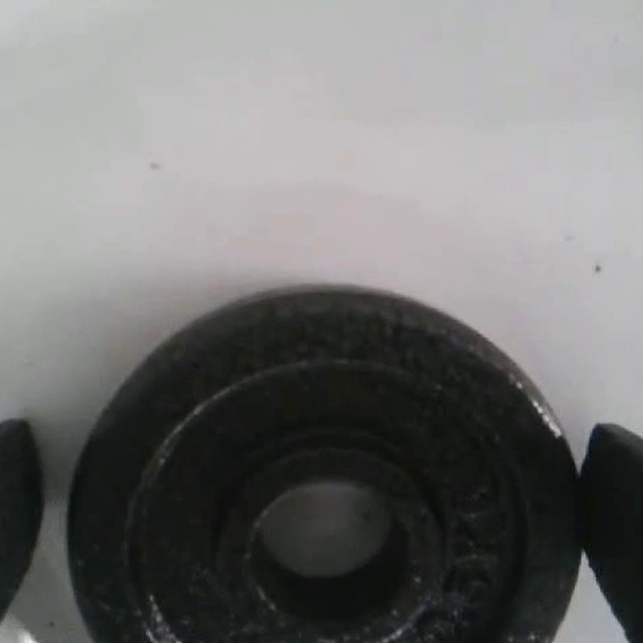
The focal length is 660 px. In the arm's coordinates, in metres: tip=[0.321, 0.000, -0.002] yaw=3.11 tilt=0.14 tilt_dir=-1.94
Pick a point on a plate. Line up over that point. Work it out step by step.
Plate: pixel (327, 497)
Where the gripper would land: (308, 468)
Offset right in the image ≈ 0.003 m
Offset up in the image ≈ -0.007 m
Image right, in the arm's axes = (cos(yaw), sin(yaw)) = (cos(3.11), sin(3.11)) = (-1.000, 0.032)
Image up, in the arm's axes = (-sin(yaw), cos(yaw)) = (-0.032, -1.000)
Move = offset right * image right + offset up * image up = 0.003 * (-1.000, 0.032) + (-0.007) * (-0.032, -1.000) = (-0.003, 0.007) m
New position = tip + move = (0.321, 0.000) + (-0.003, 0.007) = (0.318, 0.007) m
Distance to move = sqrt((-0.003)^2 + 0.007^2) = 0.008 m
Lined up to begin with (within 0.02 m)? 0.008 < 0.02, so yes
